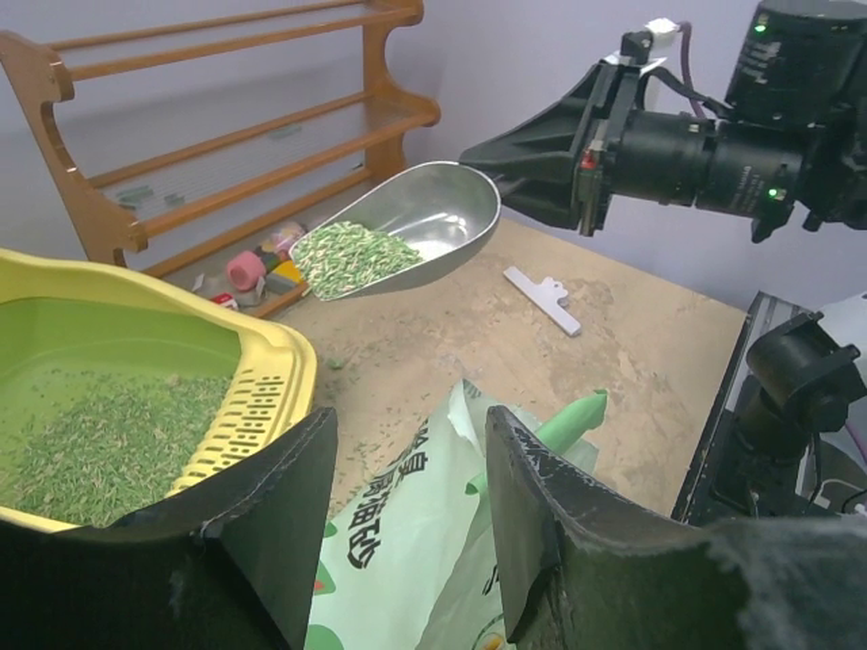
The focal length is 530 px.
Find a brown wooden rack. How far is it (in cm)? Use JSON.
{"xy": [44, 73], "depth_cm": 44.1}
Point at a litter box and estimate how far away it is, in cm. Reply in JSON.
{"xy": [76, 317], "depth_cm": 54.3}
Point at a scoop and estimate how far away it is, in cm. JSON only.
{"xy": [440, 206], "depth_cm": 36.6}
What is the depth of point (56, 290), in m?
0.517
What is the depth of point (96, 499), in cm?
44.8
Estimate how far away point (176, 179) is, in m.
0.606
